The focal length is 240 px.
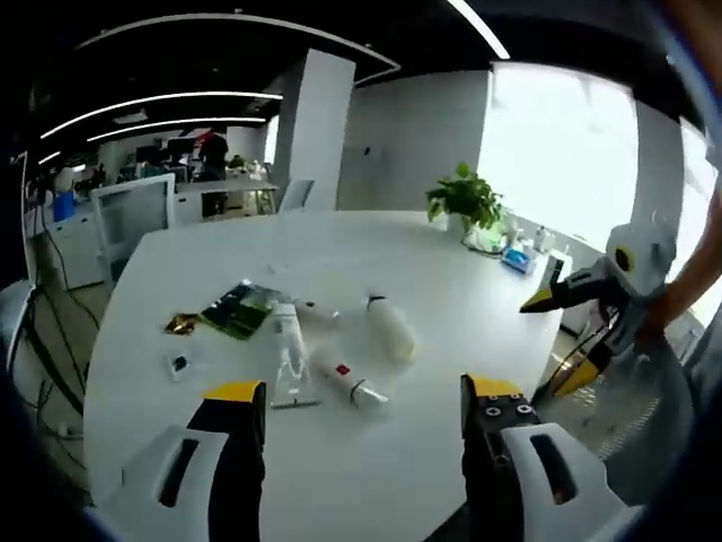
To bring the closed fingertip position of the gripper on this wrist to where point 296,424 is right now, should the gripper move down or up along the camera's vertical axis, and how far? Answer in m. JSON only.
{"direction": "down", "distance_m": 0.124}

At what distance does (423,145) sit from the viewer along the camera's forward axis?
8.542 feet

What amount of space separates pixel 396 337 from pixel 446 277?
362 millimetres

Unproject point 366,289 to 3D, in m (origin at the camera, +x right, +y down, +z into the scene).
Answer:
(0.001, 0.041, 0.531)

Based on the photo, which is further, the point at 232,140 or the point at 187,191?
the point at 232,140

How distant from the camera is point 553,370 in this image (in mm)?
313

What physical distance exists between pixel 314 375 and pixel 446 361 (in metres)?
0.205

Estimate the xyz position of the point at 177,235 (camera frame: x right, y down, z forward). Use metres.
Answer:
(-0.715, -0.135, 0.697)

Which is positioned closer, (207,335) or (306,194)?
(207,335)

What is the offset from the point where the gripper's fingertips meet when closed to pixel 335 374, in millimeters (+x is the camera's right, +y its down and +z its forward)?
(-34, 76, 149)

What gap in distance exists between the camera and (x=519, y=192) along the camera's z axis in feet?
6.412

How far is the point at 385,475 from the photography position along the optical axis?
178 millimetres

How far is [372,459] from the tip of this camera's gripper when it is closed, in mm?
165

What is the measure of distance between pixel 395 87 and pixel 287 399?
12.216 feet

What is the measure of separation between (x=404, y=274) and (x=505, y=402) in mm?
562

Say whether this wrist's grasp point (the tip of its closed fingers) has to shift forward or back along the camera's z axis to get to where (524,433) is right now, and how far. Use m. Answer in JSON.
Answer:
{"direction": "back", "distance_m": 0.074}

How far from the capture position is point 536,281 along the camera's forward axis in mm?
731

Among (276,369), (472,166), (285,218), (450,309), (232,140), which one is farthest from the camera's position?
(232,140)

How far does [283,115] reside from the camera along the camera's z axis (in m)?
2.480

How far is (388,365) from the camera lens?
0.333 m

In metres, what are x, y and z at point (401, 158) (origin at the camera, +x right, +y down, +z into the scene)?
(0.465, -1.472, 2.880)

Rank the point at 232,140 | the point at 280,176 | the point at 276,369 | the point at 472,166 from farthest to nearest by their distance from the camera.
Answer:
the point at 232,140, the point at 280,176, the point at 472,166, the point at 276,369

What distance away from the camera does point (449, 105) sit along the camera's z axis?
2.223m

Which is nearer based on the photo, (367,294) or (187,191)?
(367,294)

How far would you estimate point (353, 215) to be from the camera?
1233mm

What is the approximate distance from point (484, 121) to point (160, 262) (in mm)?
2887

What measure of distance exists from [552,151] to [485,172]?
810mm
